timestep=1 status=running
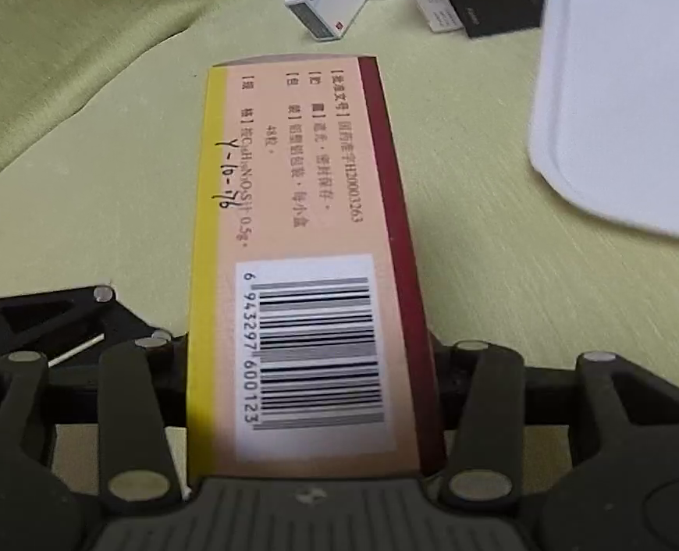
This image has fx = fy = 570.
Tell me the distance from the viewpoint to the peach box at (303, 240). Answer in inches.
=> 3.8 inches
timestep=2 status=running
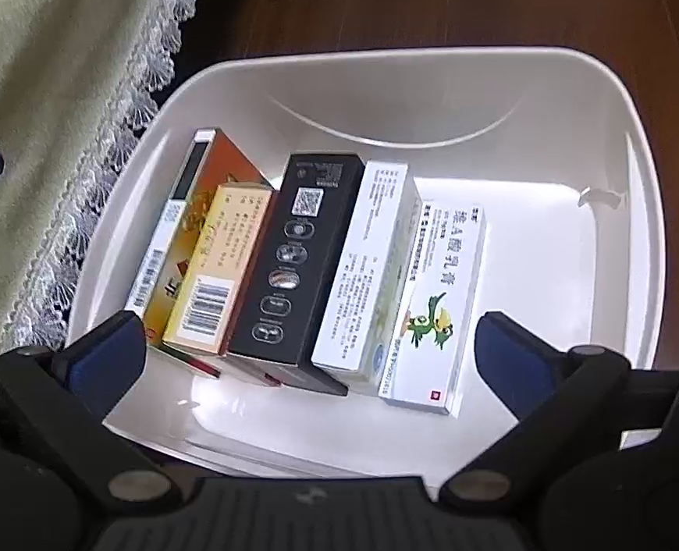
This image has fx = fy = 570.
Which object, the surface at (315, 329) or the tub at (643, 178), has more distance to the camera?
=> The surface at (315, 329)
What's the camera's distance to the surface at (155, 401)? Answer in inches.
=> 13.9 inches
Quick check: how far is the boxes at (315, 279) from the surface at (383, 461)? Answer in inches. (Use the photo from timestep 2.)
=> 4.7 inches
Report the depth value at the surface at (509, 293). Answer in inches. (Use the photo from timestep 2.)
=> 13.4 inches
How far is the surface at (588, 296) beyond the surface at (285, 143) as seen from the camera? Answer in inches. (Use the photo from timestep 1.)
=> 3.3 inches
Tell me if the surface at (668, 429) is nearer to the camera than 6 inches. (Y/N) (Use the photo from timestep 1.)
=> Y
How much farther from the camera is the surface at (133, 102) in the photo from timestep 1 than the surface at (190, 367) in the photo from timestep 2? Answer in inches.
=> 3.8 inches
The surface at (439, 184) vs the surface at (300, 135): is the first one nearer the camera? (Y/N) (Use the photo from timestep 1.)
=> N
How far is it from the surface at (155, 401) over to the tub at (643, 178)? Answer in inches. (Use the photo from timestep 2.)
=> 12.0 inches
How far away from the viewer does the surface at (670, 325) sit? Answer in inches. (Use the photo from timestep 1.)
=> 6.7 inches
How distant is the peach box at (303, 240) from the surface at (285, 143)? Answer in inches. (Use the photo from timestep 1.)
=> 0.8 inches
